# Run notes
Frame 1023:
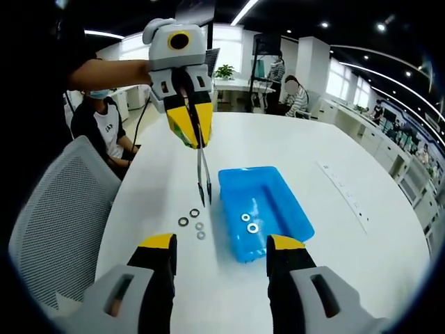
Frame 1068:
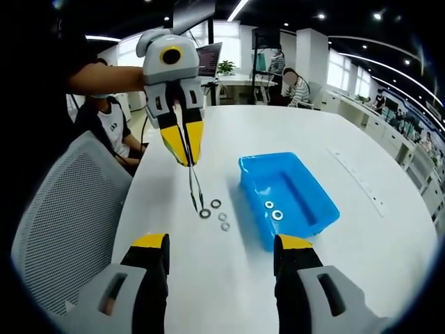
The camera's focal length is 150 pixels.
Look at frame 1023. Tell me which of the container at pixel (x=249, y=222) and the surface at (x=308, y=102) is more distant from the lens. The surface at (x=308, y=102)
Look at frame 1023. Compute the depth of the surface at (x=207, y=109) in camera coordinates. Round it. Roughly 15 centimeters
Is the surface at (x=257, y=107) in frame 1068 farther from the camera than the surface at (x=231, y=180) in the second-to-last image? Yes
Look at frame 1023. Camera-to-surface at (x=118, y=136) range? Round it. Roughly 73 centimeters
